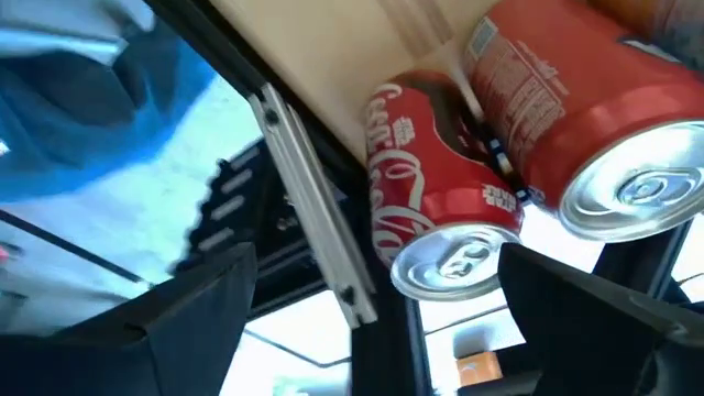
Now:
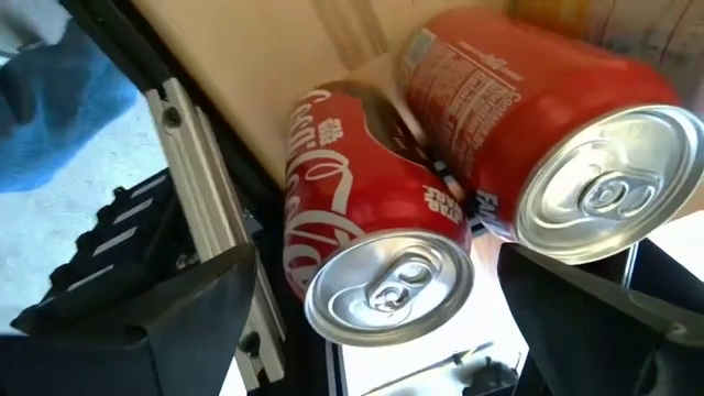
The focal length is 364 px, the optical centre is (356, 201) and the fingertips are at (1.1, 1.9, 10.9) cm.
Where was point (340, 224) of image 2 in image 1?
[416, 218]
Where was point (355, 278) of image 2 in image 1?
[429, 255]
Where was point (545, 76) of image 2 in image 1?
[588, 94]
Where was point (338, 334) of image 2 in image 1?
[416, 293]
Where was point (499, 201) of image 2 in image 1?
[546, 195]
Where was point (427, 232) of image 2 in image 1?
[484, 223]
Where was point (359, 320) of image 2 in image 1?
[433, 283]
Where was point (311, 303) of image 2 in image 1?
[396, 272]
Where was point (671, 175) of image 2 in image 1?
out of view
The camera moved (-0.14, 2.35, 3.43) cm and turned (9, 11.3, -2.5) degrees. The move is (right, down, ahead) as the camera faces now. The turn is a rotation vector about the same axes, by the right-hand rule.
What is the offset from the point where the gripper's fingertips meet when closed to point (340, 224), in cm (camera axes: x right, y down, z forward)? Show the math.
In image 1: (416, 218)
Lens distortion: small
Corrected for the turn = (416, 218) rotated by (-9, -11.3, 2.5) degrees = (342, 277)
Disparity in y = 277 − 224 = 53 px
Pixels from centre = 277 − 201 = 76 px
Depth = (focal length × move down − pixels from centre × move ahead) ÷ disparity = (364 × 2.35 − 76 × 3.43) ÷ 53 = (855.4 − 260.68) ÷ 53 = 594.72 ÷ 53 = 11.2 cm
Right of the camera = (x − centre x) × depth ÷ focal length = (340 − 356) × 11.2 ÷ 364 = -0.5 cm
Down from the camera = (y − centre y) × depth ÷ focal length = (224 − 201) × 11.2 ÷ 364 = 0.7 cm
Offset = (right, down, depth) − fingertips = (-0.5, 0.7, 11.2) − (1.1, 1.9, 10.9) = (-1.6, -1.2, 0.3) cm
Would closing now pinch that exact spot? maybe
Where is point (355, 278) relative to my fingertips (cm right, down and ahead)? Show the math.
In image 1: (429, 255)
Lens distortion: small
Corrected for the turn = (429, 255) rotated by (-9, -11.3, 2.5) degrees = (354, 315)
Disparity in y = 315 − 278 = 37 px
Pixels from centre = 315 − 201 = 114 px
Depth = (focal length × move down − pixels from centre × move ahead) ÷ disparity = (364 × 2.35 − 114 × 3.43) ÷ 37 = (855.4 − 391.02) ÷ 37 = 464.38 ÷ 37 = 12.6 cm
Right of the camera = (x − centre x) × depth ÷ focal length = (355 − 356) × 12.6 ÷ 364 = 0.0 cm
Down from the camera = (y − centre y) × depth ÷ focal length = (278 − 201) × 12.6 ÷ 364 = 2.7 cm
Offset = (right, down, depth) − fingertips = (0.0, 2.7, 12.6) − (1.1, 1.9, 10.9) = (-1.1, 0.8, 1.7) cm
Would closing now pinch that exact spot? maybe
